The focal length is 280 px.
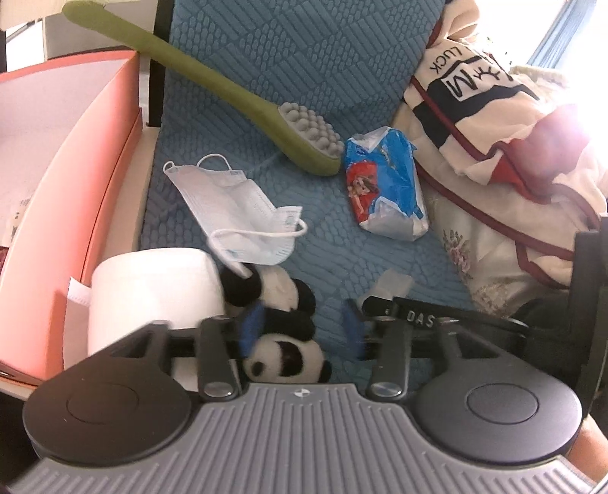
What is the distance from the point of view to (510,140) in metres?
0.246

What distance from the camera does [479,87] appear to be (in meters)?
0.298

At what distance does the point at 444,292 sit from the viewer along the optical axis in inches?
12.32

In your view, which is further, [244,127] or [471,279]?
[244,127]

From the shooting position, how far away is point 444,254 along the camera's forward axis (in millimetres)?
353

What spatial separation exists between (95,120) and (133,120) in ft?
0.429

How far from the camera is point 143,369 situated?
62mm

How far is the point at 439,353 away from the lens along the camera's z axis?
0.260 feet

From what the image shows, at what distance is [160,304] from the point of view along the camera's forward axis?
122mm

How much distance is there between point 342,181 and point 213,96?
0.206 meters

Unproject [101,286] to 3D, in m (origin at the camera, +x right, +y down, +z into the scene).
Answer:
(-0.113, 0.026, 0.128)

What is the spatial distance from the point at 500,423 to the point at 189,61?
37.2 centimetres

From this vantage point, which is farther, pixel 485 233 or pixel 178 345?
pixel 485 233

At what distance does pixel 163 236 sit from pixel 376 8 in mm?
389

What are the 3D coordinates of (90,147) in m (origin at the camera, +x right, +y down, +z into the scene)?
(-0.169, -0.073, 0.169)

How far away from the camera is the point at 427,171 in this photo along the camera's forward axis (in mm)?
385

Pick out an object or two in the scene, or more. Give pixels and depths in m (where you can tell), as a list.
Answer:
- pale floral-printed cloth [467,262]: 0.328 m
- panda toy [281,342]
- blue-teal quilted cover [312,68]: 0.342 m
- salmon-orange panel [72,160]: 0.141 m
- tissue roll [152,289]: 0.125 m
